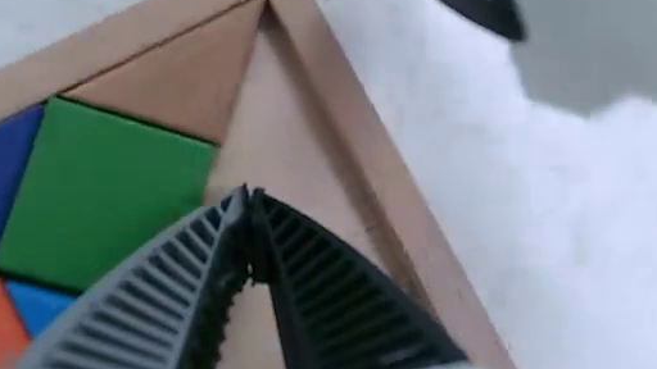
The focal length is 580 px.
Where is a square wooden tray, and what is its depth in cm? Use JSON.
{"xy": [345, 72], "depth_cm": 13.5}
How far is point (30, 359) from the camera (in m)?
0.080
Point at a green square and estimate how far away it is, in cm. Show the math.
Location: (98, 187)
Edge pixels: (77, 292), (132, 119)
Span in pixels = √((132 - 77)² + (292 - 119)²) = 182 px
True span ≈ 3.7 cm
Distance = focal length × true span / span in pixels = 580 × 3.7 / 182 = 11.8 cm
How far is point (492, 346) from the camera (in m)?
0.131
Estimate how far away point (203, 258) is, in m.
0.104
